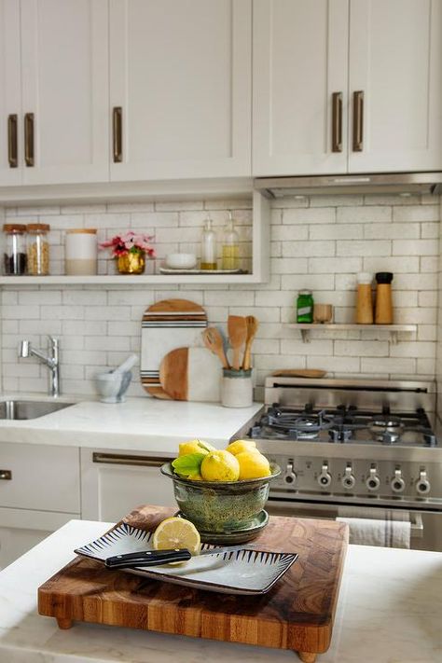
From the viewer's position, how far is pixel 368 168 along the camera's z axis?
2.60 metres

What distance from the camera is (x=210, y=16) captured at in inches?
107

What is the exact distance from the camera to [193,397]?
10.4 feet

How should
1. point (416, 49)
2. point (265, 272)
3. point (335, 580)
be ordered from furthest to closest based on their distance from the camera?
point (265, 272) → point (416, 49) → point (335, 580)

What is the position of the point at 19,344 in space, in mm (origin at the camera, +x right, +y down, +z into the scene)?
(-982, 64, 3393)

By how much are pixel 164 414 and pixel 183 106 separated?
124 centimetres

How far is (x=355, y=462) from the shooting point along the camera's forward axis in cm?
239

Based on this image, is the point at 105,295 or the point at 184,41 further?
the point at 105,295

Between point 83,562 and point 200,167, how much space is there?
6.19 ft

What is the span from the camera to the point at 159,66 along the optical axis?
9.17 ft

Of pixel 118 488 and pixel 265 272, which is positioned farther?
pixel 265 272

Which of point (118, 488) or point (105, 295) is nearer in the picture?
point (118, 488)

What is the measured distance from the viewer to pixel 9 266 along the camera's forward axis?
3.30 meters

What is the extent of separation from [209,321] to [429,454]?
4.10 ft

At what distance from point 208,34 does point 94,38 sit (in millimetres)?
485

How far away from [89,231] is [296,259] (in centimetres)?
97

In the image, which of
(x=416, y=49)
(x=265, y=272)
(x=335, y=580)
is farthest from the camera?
(x=265, y=272)

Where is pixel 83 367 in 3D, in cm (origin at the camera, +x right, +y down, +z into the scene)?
(-67, 18, 339)

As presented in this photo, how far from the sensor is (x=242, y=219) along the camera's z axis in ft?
10.4

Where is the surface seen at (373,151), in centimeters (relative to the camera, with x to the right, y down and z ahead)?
(57, -67, 259)

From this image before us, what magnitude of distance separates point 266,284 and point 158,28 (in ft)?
3.78

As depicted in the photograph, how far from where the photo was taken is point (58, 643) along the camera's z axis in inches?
41.3

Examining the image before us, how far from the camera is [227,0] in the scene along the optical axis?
2695mm
